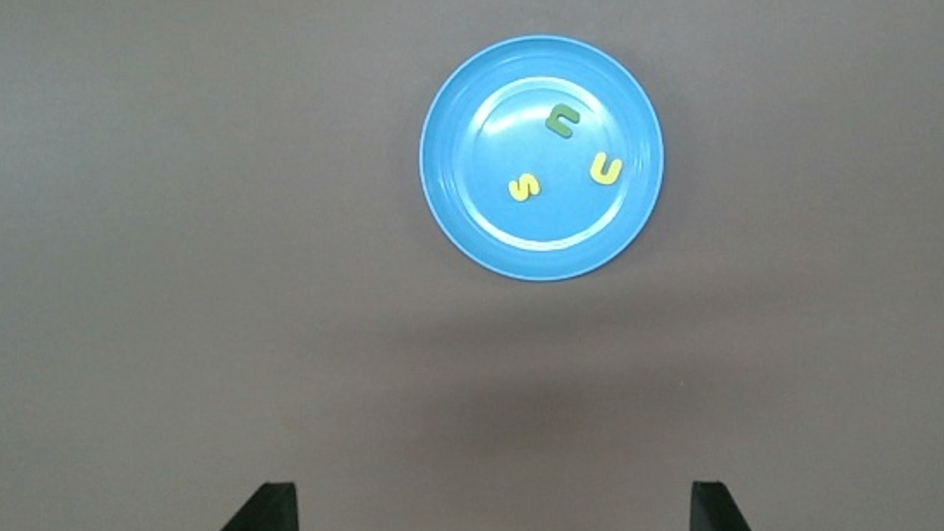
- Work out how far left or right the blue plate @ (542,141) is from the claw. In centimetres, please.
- Something like 1.3 centimetres to the right.
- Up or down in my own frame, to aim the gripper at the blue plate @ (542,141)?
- Move up.
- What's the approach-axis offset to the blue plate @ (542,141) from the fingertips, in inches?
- I'd say 15.8 inches.
